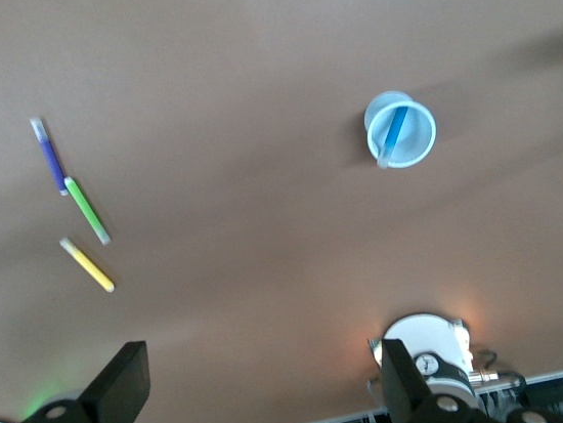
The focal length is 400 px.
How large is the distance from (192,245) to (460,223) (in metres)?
0.480

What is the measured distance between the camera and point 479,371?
784 millimetres

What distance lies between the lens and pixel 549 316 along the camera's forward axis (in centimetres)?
74.8

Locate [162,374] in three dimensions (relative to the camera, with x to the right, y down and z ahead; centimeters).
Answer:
(-26.5, 36.2, 89.2)

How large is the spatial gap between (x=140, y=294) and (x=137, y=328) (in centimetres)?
9.1

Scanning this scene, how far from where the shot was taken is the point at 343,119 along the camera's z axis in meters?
0.619

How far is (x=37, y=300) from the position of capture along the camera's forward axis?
828mm

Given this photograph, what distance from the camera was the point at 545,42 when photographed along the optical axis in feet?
1.797

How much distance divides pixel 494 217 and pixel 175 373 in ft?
2.388

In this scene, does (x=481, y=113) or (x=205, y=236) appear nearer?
(x=481, y=113)

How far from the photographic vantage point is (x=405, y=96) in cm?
59.3

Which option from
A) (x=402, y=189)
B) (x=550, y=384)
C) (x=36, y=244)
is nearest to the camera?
(x=402, y=189)

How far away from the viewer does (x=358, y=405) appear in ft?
2.912

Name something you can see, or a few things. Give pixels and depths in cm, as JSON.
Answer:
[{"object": "blue marker", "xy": [396, 131], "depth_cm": 55.6}]

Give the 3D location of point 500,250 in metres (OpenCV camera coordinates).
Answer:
(0.390, 0.069, 0.695)

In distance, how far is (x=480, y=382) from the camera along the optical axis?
76.4 centimetres

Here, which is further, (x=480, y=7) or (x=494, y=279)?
(x=494, y=279)

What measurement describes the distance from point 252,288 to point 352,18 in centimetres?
50.1
